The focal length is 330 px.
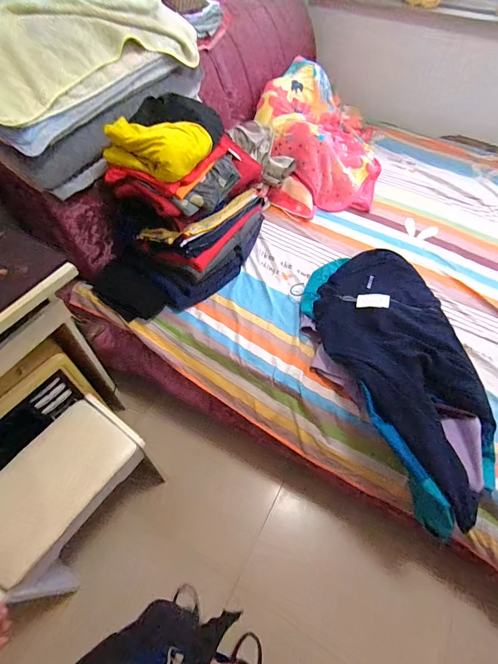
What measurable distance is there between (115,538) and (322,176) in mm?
1521

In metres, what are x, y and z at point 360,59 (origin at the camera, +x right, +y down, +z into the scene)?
(0.612, -1.500, 1.816)

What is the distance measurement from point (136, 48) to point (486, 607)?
78.41 inches

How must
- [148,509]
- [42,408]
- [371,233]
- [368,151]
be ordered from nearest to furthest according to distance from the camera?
[42,408]
[148,509]
[371,233]
[368,151]

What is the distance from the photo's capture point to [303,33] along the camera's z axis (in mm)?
1606

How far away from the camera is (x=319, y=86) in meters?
1.51

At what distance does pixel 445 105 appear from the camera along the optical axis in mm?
1791

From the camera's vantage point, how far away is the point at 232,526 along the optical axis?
1044 millimetres

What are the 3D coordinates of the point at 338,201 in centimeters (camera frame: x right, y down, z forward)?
(38.3, -55.9, 141.5)

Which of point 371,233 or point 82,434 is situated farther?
point 371,233

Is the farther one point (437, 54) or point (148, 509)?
point (437, 54)

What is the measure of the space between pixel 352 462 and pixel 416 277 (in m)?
0.58

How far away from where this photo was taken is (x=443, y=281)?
1126 mm

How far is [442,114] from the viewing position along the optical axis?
1.83 meters

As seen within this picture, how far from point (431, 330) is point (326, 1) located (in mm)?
1869

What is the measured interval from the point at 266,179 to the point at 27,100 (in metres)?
0.84

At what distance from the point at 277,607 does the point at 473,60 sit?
246.2 cm

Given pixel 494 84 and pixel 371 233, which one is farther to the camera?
pixel 494 84

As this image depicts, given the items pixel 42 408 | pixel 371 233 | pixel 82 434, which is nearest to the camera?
pixel 82 434

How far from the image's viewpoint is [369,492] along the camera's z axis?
0.94 meters

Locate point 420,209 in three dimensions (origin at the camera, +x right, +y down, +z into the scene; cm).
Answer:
(73.1, -52.4, 140.9)

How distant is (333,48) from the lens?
1.82 meters

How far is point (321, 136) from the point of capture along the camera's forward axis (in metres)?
1.33
